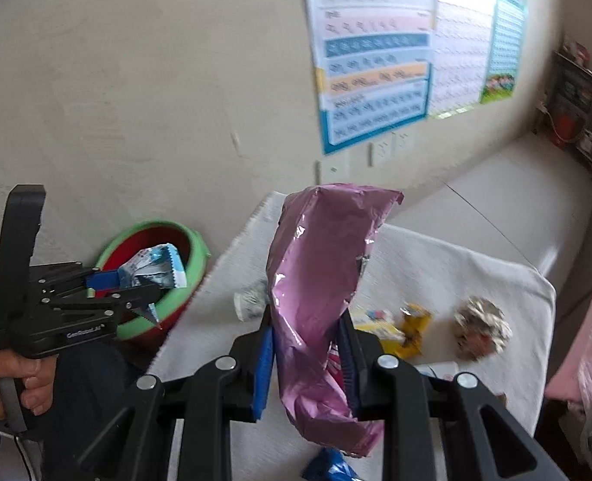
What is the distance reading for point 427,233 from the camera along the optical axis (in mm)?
909

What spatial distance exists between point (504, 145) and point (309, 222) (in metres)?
1.734

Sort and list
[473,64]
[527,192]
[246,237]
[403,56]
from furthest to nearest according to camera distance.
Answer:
[527,192] → [473,64] → [403,56] → [246,237]

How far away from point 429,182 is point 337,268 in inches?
41.09

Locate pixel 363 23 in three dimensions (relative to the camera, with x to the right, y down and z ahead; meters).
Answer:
(0.135, -0.454, 0.402)

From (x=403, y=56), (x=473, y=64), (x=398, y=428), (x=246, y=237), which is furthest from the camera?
(x=473, y=64)

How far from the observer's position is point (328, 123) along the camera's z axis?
560 mm

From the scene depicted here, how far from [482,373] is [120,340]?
0.493m

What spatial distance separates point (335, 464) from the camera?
19.7cm

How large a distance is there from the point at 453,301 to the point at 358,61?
507 mm

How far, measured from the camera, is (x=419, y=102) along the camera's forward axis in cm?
64.0

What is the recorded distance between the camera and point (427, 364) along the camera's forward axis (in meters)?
0.271

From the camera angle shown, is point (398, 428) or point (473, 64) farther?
point (473, 64)

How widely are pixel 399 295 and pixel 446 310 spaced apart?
7.2 centimetres

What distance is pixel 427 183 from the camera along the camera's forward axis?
38.12 inches

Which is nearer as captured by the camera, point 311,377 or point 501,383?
point 311,377

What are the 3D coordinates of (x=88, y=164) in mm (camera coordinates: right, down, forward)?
(-366, -135, 346)

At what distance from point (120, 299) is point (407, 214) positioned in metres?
0.992

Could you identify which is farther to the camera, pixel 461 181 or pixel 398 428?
pixel 461 181

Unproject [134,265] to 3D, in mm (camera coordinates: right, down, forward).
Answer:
(-147, 22, 210)

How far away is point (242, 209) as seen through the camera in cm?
61.4

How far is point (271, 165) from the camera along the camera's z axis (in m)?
0.570

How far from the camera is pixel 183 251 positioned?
1.514 ft
